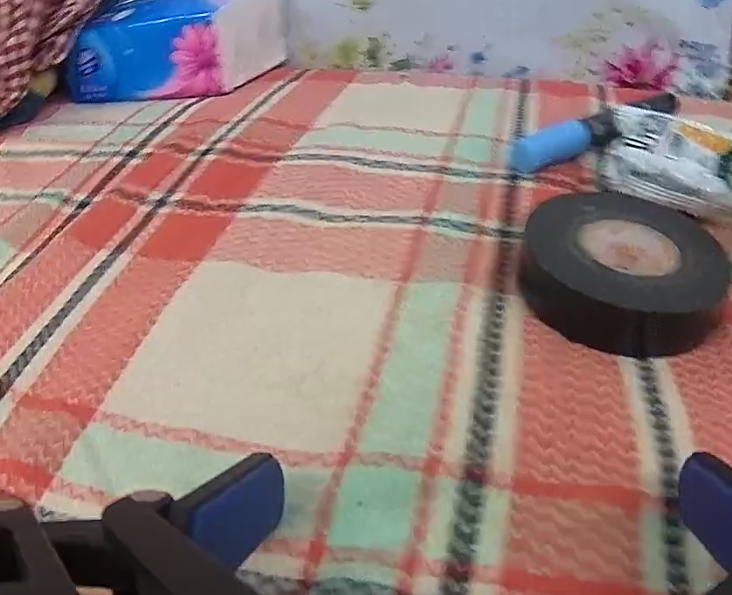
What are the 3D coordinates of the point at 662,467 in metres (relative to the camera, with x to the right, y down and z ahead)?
(0.075, 0.044, 0.151)

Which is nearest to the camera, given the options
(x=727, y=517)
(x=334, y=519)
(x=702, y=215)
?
(x=727, y=517)

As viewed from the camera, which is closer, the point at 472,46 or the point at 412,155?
the point at 412,155

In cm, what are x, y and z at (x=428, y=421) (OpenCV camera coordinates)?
(1.6, 3.3, 17.0)

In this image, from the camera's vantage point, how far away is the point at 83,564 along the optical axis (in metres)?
0.088

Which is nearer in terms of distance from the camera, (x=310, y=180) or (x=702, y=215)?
(x=702, y=215)

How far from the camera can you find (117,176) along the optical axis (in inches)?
11.94

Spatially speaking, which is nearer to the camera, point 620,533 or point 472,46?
point 620,533

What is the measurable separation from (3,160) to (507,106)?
299mm

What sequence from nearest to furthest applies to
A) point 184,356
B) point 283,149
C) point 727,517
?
point 727,517 < point 184,356 < point 283,149

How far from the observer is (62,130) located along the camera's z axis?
1.203 ft

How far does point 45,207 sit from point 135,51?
0.153m

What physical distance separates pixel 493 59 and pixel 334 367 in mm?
316

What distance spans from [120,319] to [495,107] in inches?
9.42

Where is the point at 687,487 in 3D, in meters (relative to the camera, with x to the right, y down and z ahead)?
(0.064, 0.039, 0.117)

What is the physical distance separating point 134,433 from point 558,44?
372 millimetres

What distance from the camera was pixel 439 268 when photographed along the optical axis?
8.98 inches

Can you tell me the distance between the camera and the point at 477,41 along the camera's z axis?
0.423 meters

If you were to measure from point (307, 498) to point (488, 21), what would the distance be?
365 mm

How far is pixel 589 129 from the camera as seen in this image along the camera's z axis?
29.5 centimetres

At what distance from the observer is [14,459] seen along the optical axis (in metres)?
0.164

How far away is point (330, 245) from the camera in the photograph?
24.3cm

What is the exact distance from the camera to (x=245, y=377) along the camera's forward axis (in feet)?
0.618
